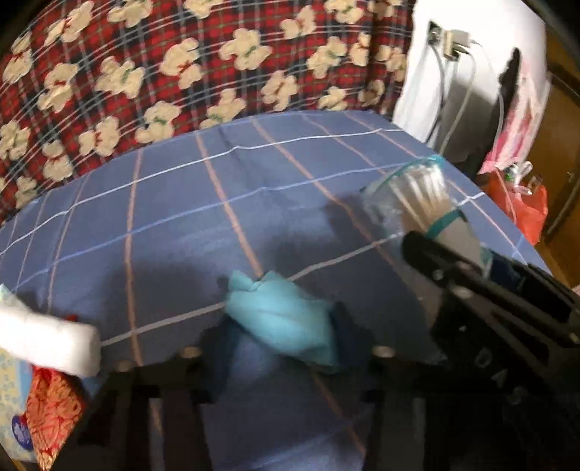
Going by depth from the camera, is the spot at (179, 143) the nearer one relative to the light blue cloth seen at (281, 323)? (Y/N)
N

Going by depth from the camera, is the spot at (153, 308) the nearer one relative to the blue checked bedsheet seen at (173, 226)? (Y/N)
Y

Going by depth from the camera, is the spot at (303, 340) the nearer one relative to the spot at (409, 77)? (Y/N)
Y

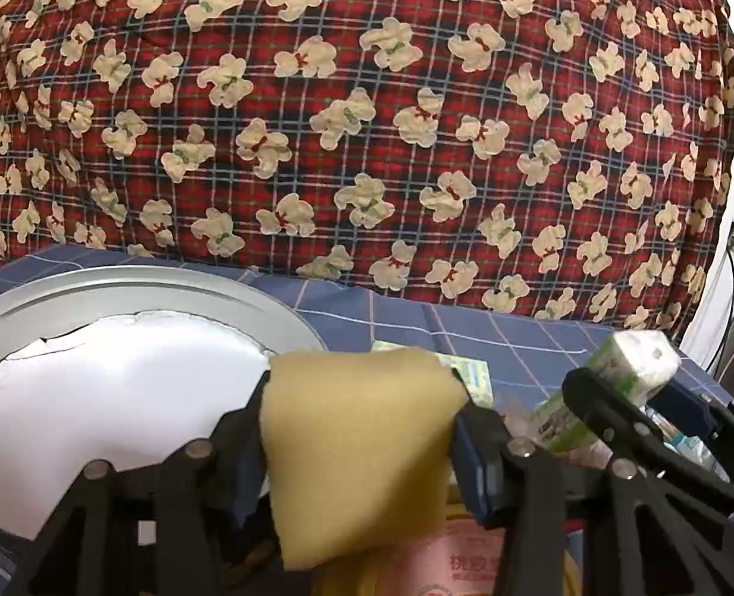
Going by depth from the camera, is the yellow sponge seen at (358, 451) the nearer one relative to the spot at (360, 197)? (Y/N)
Y

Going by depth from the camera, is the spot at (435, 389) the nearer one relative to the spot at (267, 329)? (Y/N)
Y

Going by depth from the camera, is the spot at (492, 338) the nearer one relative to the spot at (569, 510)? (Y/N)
N

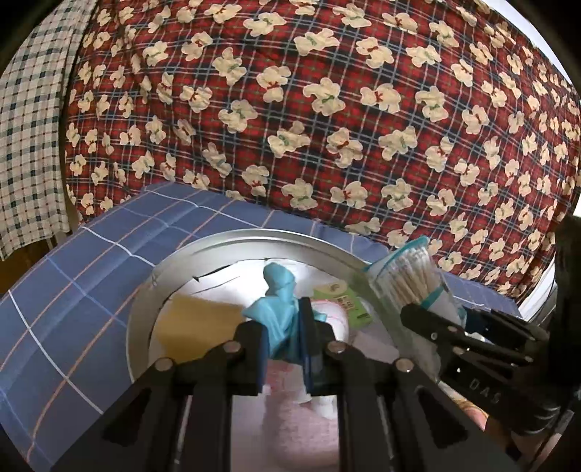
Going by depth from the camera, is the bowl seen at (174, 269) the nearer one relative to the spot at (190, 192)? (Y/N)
Y

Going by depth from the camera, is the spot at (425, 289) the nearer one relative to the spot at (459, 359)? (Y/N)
N

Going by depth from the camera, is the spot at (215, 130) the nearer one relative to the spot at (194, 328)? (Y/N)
N

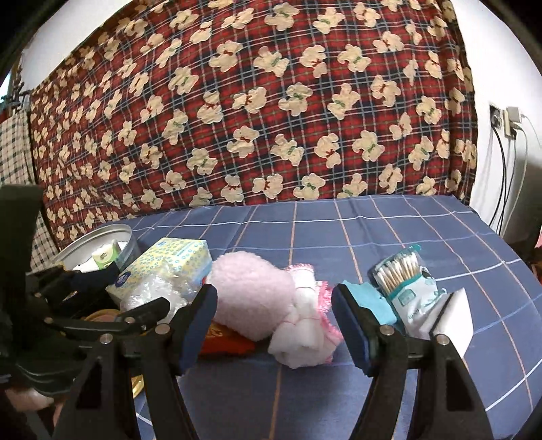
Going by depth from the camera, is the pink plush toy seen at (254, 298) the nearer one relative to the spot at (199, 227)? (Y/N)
Y

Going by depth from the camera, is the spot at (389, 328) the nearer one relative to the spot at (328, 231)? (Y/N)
Y

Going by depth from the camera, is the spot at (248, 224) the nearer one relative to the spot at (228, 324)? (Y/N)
N

